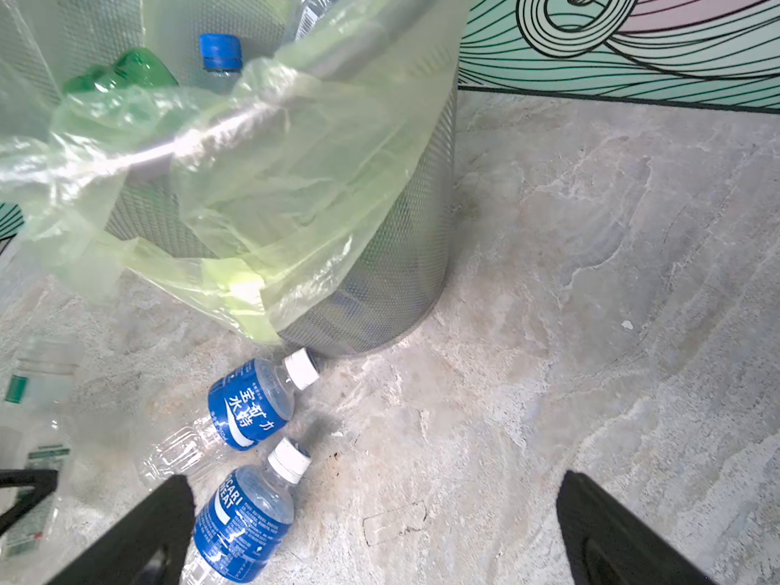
Edge to edge, the blue label seen at x=239, y=537 spans 5.9 centimeters.
The camera is separated from the blue cap seen at x=220, y=47 by 28.6 centimeters.
In the depth comparison of the blue label seen at x=239, y=537 and the green bottle seen at x=139, y=68, the closer one is the green bottle.
